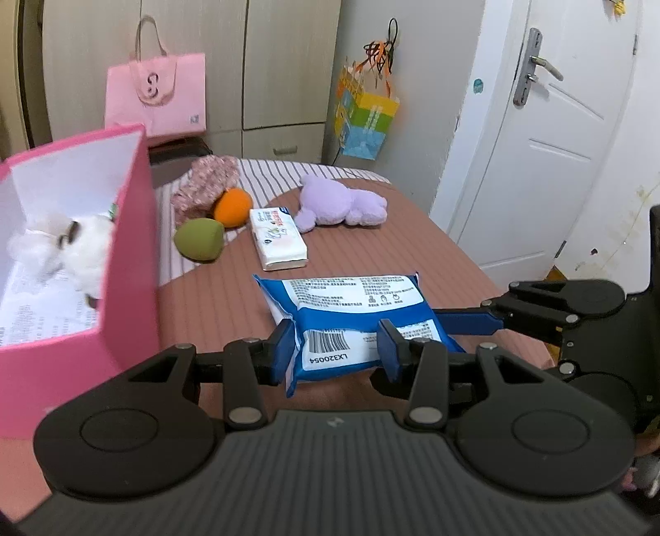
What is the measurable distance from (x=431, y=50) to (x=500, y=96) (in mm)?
200

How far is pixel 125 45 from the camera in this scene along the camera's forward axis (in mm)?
601

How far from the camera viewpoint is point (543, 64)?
500 mm

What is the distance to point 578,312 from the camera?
0.427 feet

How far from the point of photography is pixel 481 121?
2.018ft

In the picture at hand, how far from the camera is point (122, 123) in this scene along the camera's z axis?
66.1 cm

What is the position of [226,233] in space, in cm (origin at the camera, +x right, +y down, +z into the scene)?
(-11.5, -2.3, 31.7)

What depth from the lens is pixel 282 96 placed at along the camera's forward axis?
1002 millimetres

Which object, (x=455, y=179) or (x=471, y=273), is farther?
(x=455, y=179)

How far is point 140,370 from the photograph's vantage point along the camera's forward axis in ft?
0.23

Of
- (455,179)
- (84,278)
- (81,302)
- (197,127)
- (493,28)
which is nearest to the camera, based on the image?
(84,278)

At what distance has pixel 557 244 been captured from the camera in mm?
1168

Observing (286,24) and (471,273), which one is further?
(286,24)

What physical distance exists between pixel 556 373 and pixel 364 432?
0.351 feet

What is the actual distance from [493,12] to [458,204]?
507 millimetres

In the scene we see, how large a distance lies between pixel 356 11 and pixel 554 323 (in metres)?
1.14

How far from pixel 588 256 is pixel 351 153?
1.24 m

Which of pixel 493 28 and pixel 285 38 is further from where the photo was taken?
pixel 285 38

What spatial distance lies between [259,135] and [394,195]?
79.8cm

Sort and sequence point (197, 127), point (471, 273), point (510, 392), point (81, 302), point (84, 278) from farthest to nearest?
point (197, 127), point (471, 273), point (81, 302), point (84, 278), point (510, 392)

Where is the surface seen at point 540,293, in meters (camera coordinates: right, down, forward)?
(0.131, 0.024, 0.163)

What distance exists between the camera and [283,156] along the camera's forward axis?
117.4 cm

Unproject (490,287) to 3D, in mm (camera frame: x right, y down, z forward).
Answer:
(180, 37, 319)
